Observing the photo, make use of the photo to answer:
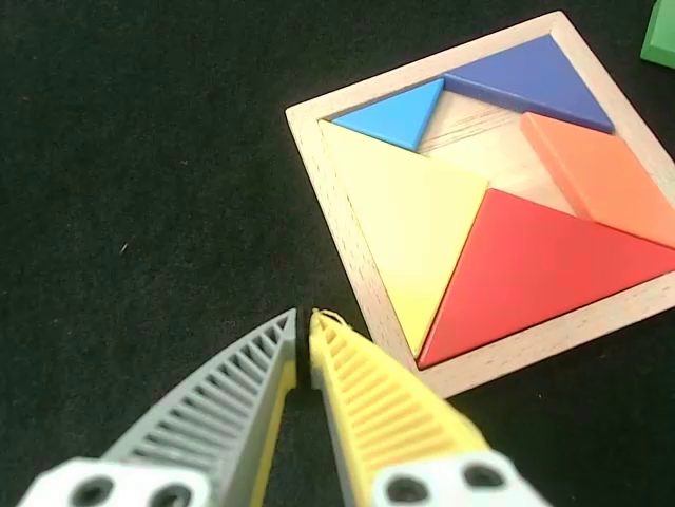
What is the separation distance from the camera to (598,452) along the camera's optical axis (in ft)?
0.477

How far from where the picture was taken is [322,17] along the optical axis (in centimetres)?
21.3

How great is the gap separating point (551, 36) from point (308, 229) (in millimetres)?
130

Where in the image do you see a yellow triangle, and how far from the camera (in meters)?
[417,222], 0.175 meters

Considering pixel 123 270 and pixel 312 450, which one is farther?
pixel 123 270

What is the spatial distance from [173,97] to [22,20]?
94 mm

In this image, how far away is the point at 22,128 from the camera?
205 mm

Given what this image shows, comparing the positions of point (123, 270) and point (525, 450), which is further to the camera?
point (123, 270)

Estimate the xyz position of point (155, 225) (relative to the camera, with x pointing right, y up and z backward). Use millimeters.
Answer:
(-65, 8, -183)

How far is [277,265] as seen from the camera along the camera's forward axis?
0.570 ft

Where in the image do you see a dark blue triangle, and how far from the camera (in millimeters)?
(532, 79), 192 millimeters

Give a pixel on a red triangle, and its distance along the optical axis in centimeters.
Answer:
[538, 268], 16.6 centimeters

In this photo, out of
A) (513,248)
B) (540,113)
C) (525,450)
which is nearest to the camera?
(525,450)

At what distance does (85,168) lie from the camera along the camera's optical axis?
0.195 m

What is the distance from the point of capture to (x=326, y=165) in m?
0.186

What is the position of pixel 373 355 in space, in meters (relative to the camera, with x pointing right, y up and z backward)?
(0.012, -0.026, -0.116)

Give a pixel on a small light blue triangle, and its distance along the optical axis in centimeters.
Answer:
(401, 111), 19.2 centimeters

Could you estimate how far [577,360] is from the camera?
0.155 meters

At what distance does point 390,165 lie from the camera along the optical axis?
18.4cm

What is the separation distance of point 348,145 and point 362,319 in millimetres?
69

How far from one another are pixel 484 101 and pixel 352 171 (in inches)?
2.41
